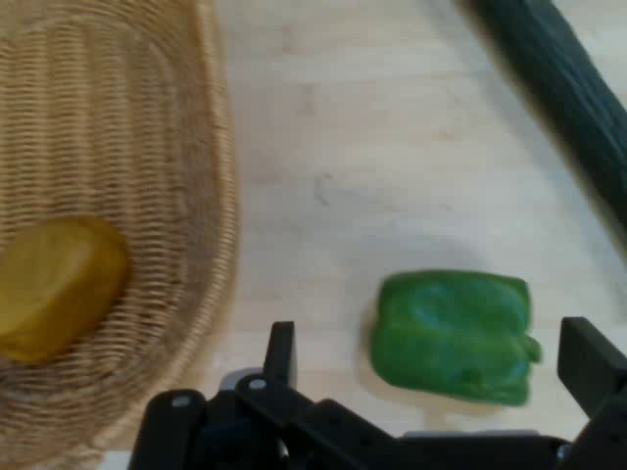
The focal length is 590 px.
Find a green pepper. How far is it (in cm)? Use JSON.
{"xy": [455, 337], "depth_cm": 29.7}
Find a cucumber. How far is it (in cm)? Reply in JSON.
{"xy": [568, 89], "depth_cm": 35.1}
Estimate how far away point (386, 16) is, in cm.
41.3
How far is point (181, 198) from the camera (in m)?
0.380
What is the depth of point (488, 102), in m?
0.378
